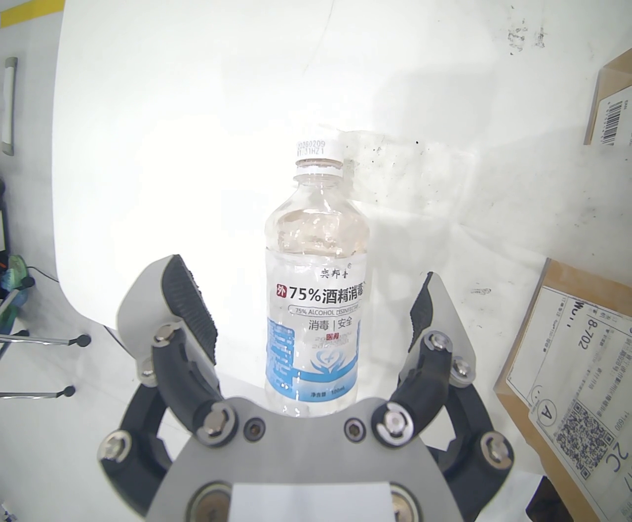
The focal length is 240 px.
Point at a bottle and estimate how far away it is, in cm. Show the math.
Location: (317, 236)
Endpoints: (266, 277), (364, 277)
Size in the image = 364 - 266 = 98 px
Actual size ~ 5.8 cm
Distance from the camera = focal length * actual size / size in the image = 240 * 5.8 / 98 = 14.2 cm
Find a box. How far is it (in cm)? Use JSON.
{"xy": [538, 388], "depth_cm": 13.3}
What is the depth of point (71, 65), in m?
0.20
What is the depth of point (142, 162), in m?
0.21
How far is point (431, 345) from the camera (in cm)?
8.7
